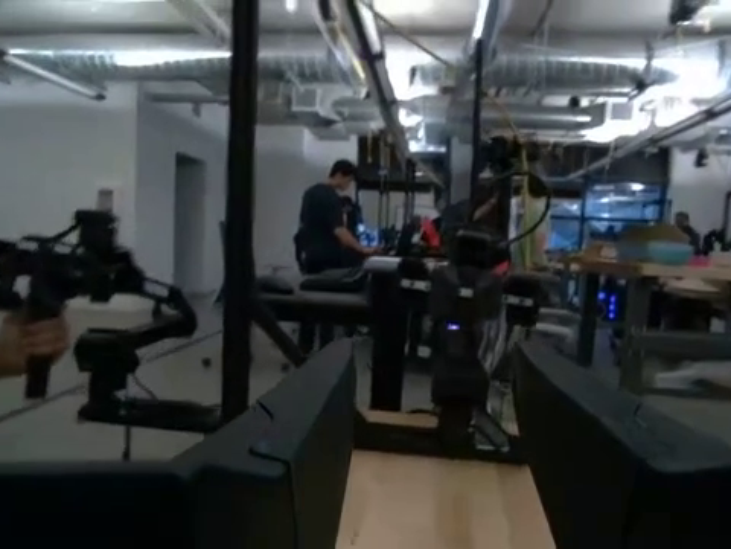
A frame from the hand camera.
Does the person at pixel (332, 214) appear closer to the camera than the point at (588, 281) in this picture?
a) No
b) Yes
a

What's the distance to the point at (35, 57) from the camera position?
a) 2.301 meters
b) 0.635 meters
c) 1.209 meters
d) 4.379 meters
d

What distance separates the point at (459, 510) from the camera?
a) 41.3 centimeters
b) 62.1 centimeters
b

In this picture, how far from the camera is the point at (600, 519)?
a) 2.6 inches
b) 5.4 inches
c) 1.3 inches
a

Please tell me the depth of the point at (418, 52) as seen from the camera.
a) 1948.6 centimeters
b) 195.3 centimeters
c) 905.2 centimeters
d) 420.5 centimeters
d

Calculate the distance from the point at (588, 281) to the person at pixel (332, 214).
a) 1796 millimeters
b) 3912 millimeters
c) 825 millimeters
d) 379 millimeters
a

